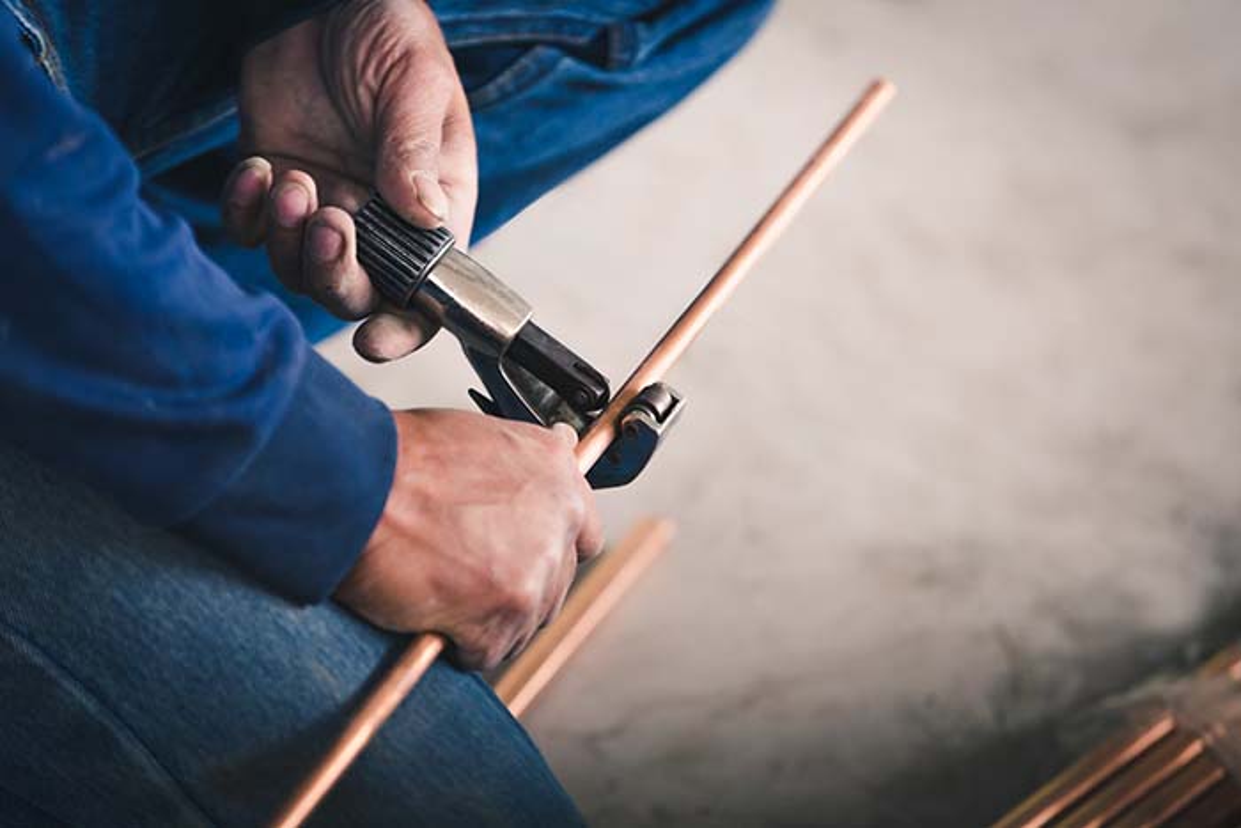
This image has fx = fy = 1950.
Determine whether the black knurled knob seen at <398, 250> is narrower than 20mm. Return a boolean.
false
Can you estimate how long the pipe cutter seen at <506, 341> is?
141mm
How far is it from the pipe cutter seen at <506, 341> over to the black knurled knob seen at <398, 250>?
53mm
